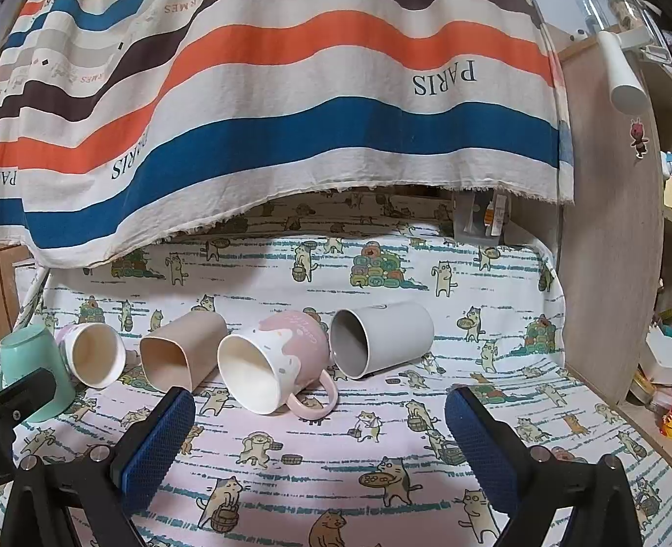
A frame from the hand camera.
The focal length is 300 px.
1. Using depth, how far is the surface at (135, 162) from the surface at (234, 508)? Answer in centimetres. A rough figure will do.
42 cm
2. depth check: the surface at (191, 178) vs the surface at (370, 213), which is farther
the surface at (370, 213)
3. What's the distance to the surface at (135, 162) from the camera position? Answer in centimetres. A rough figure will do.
33 cm
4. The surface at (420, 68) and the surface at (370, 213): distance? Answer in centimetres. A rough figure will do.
28 cm
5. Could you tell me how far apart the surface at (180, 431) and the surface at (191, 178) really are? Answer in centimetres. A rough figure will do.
28 cm
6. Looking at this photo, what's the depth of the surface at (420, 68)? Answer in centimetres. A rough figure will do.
37 cm
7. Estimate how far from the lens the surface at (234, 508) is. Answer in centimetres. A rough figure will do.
15 cm
